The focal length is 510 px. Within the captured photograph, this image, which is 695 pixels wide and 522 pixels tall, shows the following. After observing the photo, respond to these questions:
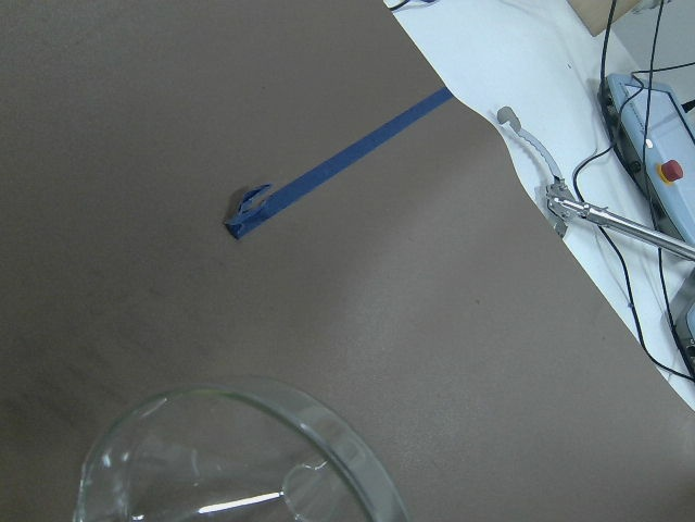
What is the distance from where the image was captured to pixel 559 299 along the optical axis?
35.8 centimetres

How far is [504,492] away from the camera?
276mm

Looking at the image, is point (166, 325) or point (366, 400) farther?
point (366, 400)

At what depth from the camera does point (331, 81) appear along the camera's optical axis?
31.7 cm

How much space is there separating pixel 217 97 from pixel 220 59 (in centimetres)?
2.6

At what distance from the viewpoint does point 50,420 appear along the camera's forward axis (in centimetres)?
18.2

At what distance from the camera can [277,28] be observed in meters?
0.31

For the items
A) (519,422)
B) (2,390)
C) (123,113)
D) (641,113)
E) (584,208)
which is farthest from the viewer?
(641,113)

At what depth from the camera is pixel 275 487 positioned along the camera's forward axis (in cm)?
21.5

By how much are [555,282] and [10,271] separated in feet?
1.07

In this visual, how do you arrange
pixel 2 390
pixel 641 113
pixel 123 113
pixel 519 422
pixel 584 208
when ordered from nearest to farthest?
1. pixel 2 390
2. pixel 123 113
3. pixel 519 422
4. pixel 584 208
5. pixel 641 113

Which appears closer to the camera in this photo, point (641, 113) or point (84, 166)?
point (84, 166)

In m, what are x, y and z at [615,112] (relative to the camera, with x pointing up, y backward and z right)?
(0.214, -0.713, 0.378)

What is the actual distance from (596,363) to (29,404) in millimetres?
338

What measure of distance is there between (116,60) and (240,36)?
0.07 meters

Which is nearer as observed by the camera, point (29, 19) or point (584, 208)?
point (29, 19)

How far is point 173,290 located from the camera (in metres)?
0.22

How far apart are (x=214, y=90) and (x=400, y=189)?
0.12 m

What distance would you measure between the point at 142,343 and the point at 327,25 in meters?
0.24

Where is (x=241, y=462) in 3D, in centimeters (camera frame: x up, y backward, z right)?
(-8.4, -21.2, -4.5)

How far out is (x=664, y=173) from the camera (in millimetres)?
683

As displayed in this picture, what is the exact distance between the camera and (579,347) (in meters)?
0.35

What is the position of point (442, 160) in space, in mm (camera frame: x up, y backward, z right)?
(70, -344, 64)
